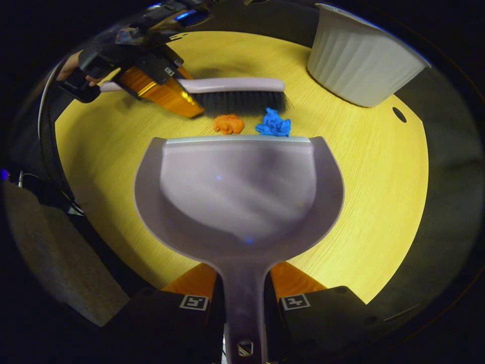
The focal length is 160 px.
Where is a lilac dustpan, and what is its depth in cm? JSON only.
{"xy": [237, 191], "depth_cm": 16.8}
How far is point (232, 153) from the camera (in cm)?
17.3
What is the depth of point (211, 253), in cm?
13.0
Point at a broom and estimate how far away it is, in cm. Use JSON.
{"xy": [232, 85], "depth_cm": 15.0}
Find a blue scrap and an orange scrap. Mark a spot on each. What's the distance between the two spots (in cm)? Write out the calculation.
Blue scrap: pixel (274, 124), depth ≈ 18.3 cm
Orange scrap: pixel (229, 124), depth ≈ 19.6 cm
Gap in the image plane ≈ 5.7 cm
Depth gap = 19.6 − 18.3 = 1.3 cm
Distance = √(gap in the image plane² + depth gap²) = √(5.7² + 1.3²) = 5.8 cm
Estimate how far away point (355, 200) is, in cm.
18.2
